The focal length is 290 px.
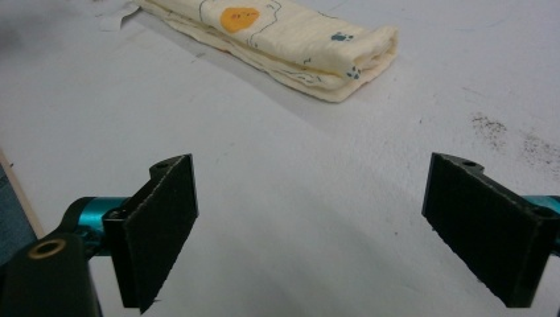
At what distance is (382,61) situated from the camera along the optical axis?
0.666 ft

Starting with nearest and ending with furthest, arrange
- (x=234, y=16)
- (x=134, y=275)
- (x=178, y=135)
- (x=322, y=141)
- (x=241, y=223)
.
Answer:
(x=134, y=275)
(x=241, y=223)
(x=322, y=141)
(x=178, y=135)
(x=234, y=16)

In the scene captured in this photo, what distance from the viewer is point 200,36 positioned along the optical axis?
0.262m

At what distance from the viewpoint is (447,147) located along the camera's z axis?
0.158 m

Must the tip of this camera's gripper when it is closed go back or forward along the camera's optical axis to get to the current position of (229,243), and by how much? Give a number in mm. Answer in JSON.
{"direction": "forward", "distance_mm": 29}

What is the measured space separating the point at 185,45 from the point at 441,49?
217 mm

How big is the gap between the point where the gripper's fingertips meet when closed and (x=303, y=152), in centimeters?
5.9

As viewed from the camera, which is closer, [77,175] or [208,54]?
[77,175]

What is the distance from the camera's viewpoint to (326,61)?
178 mm

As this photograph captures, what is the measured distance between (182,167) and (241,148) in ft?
0.284

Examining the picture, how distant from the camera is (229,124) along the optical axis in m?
0.194

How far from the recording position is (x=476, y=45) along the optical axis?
209 millimetres

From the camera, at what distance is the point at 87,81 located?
254 mm

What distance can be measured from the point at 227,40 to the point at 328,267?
0.195 m

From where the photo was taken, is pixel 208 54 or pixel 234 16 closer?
pixel 234 16

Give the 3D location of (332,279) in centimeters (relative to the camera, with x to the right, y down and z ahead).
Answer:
(2.3, 5.3, 12.4)

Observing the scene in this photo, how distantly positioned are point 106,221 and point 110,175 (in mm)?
139

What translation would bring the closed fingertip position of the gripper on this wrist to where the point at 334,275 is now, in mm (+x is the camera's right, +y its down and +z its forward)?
(15, 45, 13)

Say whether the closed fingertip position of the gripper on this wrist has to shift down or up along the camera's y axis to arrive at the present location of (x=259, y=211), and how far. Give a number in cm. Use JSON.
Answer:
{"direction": "down", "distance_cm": 2.2}

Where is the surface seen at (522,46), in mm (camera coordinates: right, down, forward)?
(171, -78, 201)

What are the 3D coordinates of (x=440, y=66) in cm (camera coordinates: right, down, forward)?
(11.3, -6.4, 20.0)

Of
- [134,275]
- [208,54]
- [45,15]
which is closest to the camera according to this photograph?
[134,275]

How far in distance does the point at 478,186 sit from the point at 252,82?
0.173m

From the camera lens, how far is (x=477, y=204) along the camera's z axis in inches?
3.01

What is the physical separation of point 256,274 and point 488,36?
0.774ft

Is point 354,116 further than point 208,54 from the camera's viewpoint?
No

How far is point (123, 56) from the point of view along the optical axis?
0.894 feet
